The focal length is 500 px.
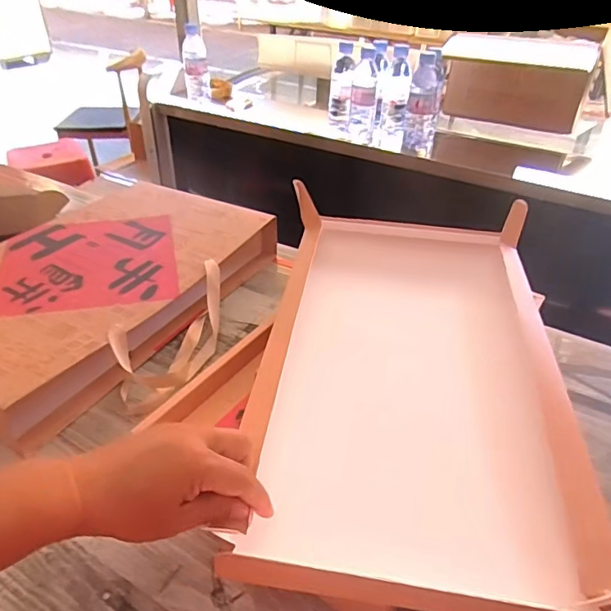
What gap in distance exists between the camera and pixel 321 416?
50.1 centimetres

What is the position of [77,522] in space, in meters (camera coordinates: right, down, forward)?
(-0.141, 0.135, 0.309)

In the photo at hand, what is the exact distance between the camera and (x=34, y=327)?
23.58 inches

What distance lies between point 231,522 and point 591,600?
0.258 meters

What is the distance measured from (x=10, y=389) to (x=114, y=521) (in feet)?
0.881

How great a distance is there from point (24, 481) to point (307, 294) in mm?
364

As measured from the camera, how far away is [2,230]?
840 mm

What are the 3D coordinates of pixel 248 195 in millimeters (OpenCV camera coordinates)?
(-287, -555, 2513)

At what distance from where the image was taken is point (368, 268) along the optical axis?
66.6 cm

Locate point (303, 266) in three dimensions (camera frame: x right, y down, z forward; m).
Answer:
(-0.003, -0.051, 0.656)

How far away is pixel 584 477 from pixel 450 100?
40.98 inches

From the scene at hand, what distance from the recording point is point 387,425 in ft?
1.636

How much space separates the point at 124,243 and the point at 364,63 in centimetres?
65.0

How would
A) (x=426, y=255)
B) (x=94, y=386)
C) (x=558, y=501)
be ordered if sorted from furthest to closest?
(x=426, y=255)
(x=94, y=386)
(x=558, y=501)

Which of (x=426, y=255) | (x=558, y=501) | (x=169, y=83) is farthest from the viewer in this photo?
(x=169, y=83)

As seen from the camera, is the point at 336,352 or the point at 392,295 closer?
the point at 336,352

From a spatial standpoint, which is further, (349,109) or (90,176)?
(90,176)

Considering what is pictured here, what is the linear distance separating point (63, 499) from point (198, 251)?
485mm

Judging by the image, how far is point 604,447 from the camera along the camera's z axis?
1.816ft

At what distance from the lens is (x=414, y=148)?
1116 mm

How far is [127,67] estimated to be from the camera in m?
2.407

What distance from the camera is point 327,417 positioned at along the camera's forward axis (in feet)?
1.644

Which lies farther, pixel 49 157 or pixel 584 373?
pixel 49 157
